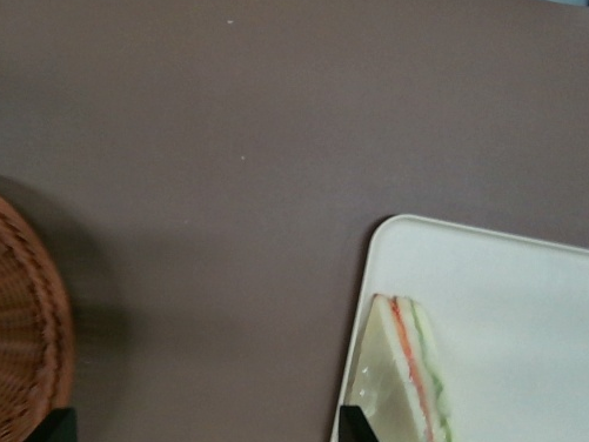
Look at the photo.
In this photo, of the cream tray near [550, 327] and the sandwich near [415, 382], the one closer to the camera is the sandwich.
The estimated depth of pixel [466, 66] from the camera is 0.434 m.
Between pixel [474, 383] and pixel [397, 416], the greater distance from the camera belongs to pixel [474, 383].
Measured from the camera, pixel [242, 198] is 0.407 m away.
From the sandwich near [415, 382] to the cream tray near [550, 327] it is 0.169 m.
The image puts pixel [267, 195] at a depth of 0.410 m.
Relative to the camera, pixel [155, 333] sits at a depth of 0.397 m.
